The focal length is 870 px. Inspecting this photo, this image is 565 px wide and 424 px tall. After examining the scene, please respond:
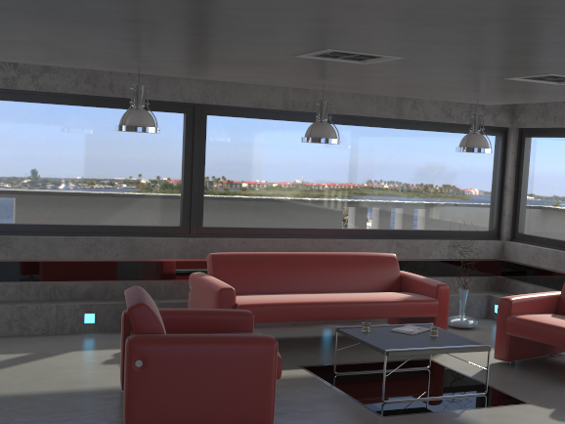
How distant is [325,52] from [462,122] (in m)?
5.49

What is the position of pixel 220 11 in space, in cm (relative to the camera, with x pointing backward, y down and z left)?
(-437, -100, 31)

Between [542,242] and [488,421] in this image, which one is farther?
[542,242]

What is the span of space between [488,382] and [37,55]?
4774 mm

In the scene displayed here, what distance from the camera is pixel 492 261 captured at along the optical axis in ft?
37.1

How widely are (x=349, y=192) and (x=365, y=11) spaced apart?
21.5 feet

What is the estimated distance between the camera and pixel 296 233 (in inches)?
407

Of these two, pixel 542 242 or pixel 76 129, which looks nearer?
pixel 76 129

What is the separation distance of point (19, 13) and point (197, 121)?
492 centimetres

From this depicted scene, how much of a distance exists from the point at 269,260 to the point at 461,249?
10.1 ft

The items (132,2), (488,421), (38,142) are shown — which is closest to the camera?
(132,2)

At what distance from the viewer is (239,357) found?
5971 millimetres

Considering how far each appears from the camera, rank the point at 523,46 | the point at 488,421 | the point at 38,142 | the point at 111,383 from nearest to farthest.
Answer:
the point at 523,46 < the point at 488,421 < the point at 111,383 < the point at 38,142

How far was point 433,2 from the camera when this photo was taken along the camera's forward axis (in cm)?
377

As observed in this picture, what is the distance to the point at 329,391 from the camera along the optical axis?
7193 millimetres

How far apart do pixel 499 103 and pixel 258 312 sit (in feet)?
11.8

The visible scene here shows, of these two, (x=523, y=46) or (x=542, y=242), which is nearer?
(x=523, y=46)

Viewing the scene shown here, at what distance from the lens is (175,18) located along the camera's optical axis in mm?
4695

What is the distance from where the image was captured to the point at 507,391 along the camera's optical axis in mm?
7414

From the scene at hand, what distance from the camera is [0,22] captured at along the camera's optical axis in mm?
5329

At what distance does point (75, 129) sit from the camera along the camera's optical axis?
9351 mm

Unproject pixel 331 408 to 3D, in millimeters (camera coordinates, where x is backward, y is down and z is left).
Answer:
(-6686, 1534, -385)

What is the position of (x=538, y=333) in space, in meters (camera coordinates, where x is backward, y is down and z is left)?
(-7.95, 1.14, -2.39)
